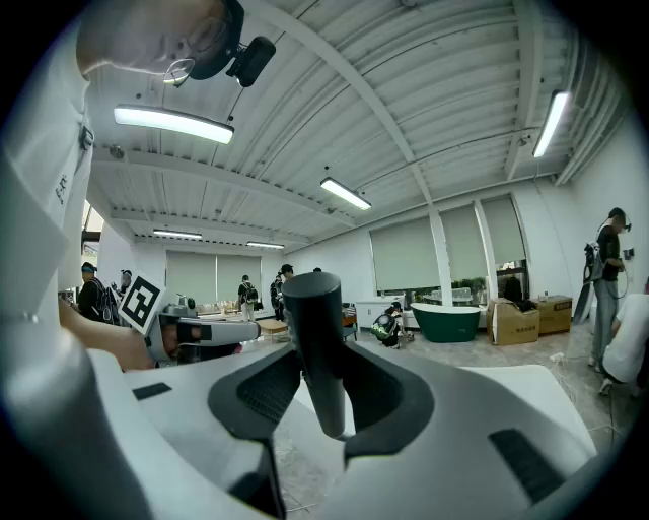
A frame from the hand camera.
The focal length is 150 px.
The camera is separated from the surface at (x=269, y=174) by one hundred ninety-seven centimetres.
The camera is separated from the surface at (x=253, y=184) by one hundred ninety-seven centimetres.
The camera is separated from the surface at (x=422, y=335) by two hundred sixty centimetres.
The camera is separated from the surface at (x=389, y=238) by three hundred fifty-six centimetres.
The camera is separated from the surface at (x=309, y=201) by two hundred seventy-five centimetres.
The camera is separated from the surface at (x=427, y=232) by two hundred ninety-seven centimetres.
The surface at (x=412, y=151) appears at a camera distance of one hundred sixty-five centimetres.
